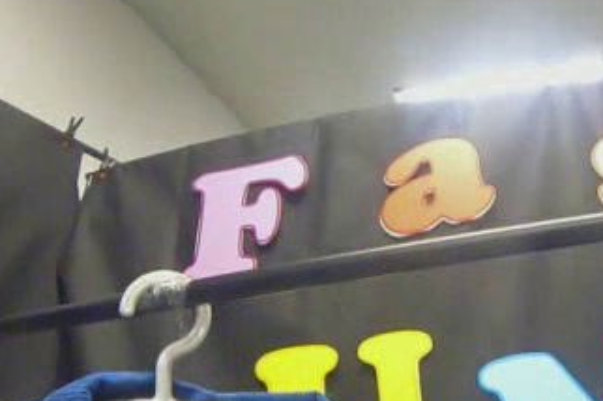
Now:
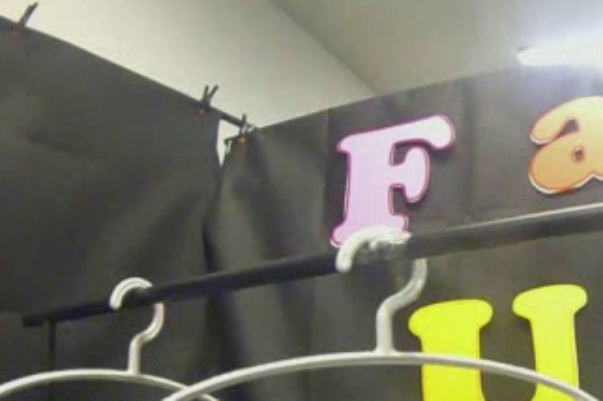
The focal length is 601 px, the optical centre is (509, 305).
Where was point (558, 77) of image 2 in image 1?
[416, 118]
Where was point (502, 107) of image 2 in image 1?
[358, 148]
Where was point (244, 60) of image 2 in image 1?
[122, 92]
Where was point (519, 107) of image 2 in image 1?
[374, 149]
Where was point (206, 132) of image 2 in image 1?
[69, 165]
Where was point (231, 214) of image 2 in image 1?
[85, 251]
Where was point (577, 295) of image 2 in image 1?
[422, 340]
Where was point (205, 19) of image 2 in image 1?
[87, 46]
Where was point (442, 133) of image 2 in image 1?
[296, 174]
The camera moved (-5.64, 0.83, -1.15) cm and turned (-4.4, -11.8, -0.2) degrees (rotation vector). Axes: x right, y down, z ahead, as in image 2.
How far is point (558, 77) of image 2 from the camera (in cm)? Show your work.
Same point in image 1: (416, 118)
Lens distortion: too large to triangulate
Depth ≈ 118.6 cm
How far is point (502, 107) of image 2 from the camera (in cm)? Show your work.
Same point in image 1: (358, 148)
Lens distortion: too large to triangulate
Depth ≈ 118.3 cm
